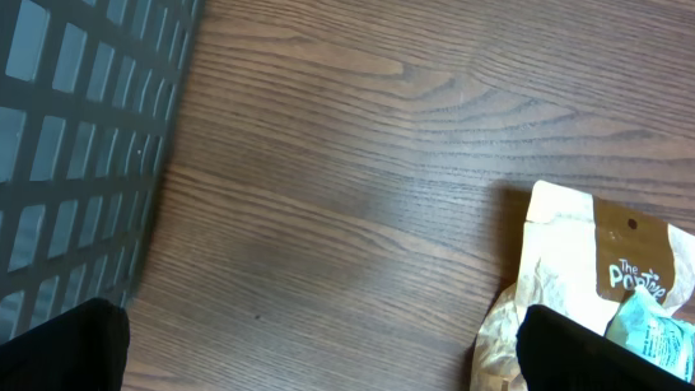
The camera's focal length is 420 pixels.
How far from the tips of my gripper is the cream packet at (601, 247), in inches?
9.4 inches
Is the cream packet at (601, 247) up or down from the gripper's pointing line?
down
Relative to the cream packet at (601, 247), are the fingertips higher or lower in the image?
lower
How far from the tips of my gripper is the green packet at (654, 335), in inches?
9.7 inches
